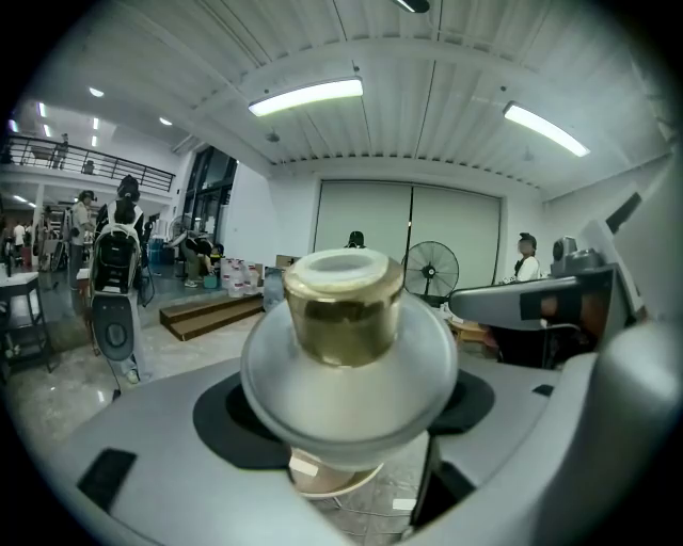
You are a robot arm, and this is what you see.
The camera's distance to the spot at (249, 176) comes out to 3.1 m.
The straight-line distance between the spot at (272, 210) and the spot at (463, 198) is 3.6 m.
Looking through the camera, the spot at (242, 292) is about 2.6 m away.
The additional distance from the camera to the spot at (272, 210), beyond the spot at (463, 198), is 0.7 m.
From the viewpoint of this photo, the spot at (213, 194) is 3.8 m away.
